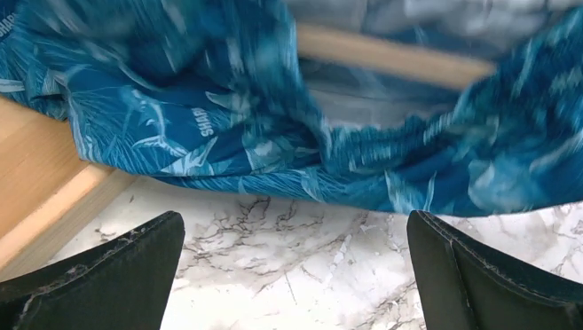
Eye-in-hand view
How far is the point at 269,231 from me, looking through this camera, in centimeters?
I'd say 35.5cm.
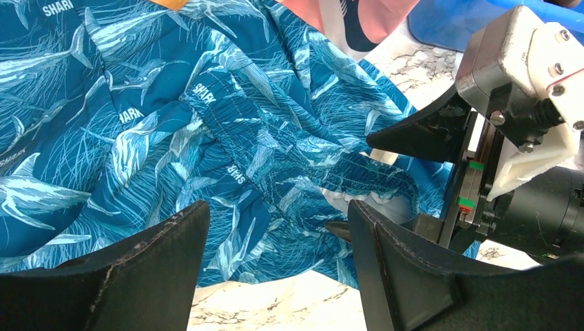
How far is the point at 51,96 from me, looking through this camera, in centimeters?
I'd say 25.2cm.
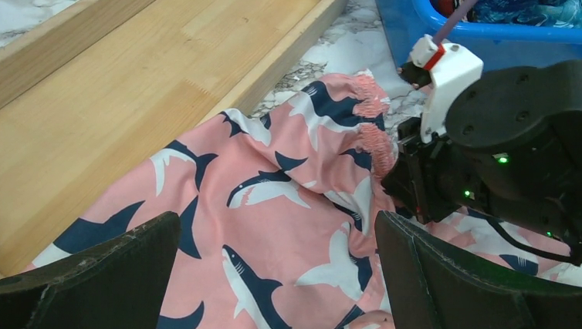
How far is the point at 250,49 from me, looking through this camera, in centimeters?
I'd say 46.9cm.
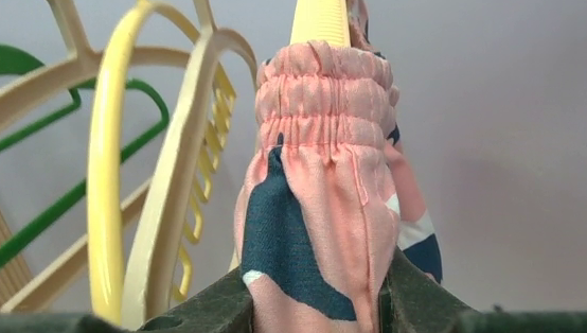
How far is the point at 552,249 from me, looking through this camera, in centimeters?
I'd say 44.0cm.
